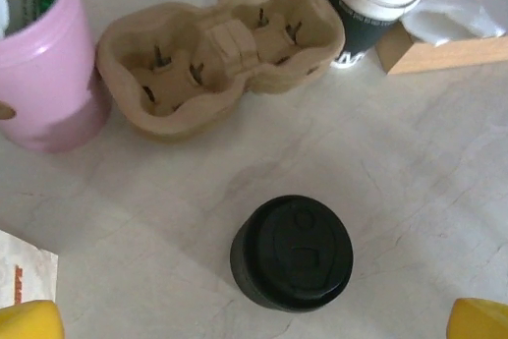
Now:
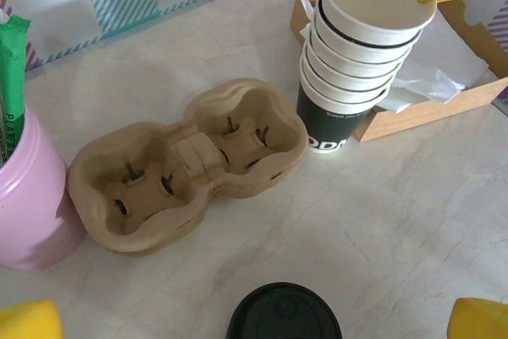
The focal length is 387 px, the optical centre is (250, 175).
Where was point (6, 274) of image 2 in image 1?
[11, 153]
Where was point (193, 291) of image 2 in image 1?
[203, 196]
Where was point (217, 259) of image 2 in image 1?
[231, 169]
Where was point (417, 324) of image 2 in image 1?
[417, 258]
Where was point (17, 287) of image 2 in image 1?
[22, 167]
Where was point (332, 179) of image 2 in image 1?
[355, 107]
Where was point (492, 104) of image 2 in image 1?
out of view
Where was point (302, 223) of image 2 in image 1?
[319, 146]
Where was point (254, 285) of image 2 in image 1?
[265, 199]
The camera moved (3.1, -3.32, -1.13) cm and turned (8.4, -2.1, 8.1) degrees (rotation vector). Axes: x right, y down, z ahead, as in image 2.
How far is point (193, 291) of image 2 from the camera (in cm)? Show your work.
Match in image 1: (203, 196)
Lens distortion: small
With the camera's turn undone = (203, 196) rotated by (-8.4, 2.1, -8.1) degrees = (224, 259)
Parallax in y = 259 - 291 = -32 px
Pixels from centre = 259 - 175 = 84 px
Depth = (focal length * move down - pixels from centre * move ahead) / parallax = (387 * (-3.32) - 84 * (-1.13)) / (-32) = (-1284.84 - (-94.92)) / (-32) = -1189.92 / (-32) = 37.2 cm
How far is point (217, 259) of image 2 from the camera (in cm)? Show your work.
Match in image 1: (231, 169)
Lens distortion: small
With the camera's turn undone = (231, 169) rotated by (-8.4, 2.1, -8.1) degrees = (248, 228)
Parallax in x = 248 - 217 = 31 px
Pixels from centre = 248 - 250 = -2 px
Depth = (focal length * move right - pixels from centre * move ahead) / parallax = (387 * 3.1 - (-2) * (-1.13)) / 31 = (1199.7 - 2.26) / 31 = 1197.44 / 31 = 38.6 cm
